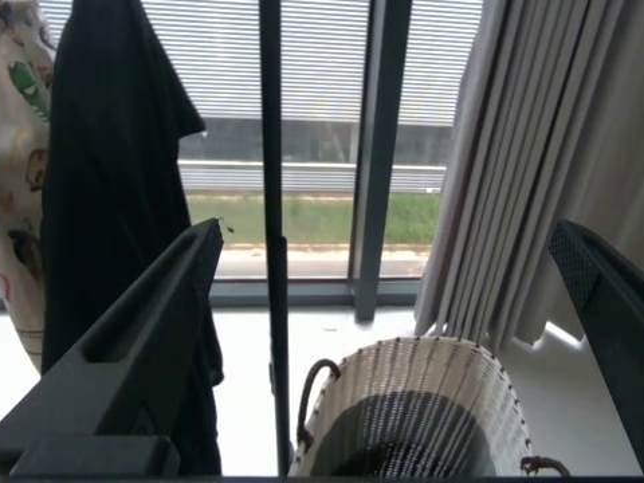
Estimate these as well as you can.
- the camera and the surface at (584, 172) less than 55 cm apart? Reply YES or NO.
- NO
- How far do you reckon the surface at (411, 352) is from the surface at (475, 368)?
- Close to 12.9 cm.
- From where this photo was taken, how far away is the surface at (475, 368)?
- I'd say 82.8 cm.
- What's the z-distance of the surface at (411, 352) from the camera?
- It's 84.1 cm away.
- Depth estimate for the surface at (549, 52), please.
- I'd say 103.4 cm.
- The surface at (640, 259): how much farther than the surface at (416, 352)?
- Looks like 49.3 cm.
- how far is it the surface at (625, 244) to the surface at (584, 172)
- Somewhere around 34.0 cm.
